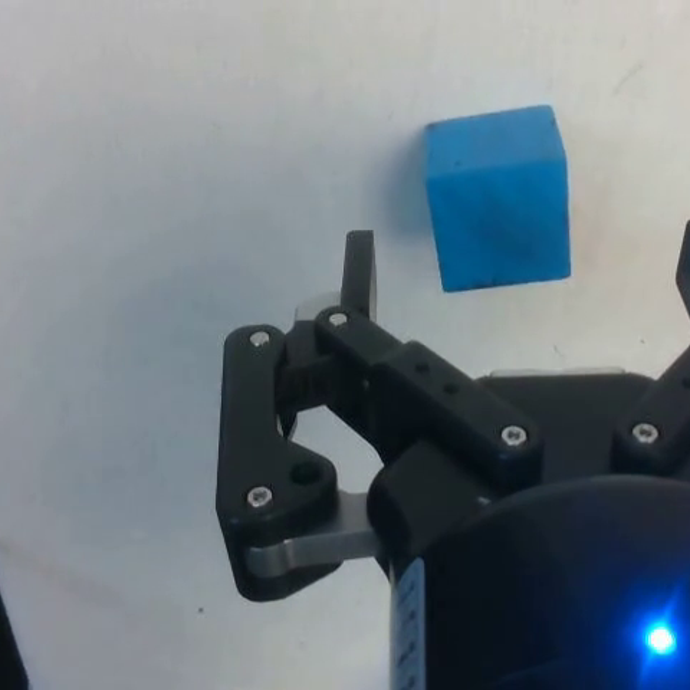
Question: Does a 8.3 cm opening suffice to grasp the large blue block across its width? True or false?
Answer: True

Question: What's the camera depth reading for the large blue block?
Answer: 31.0 cm

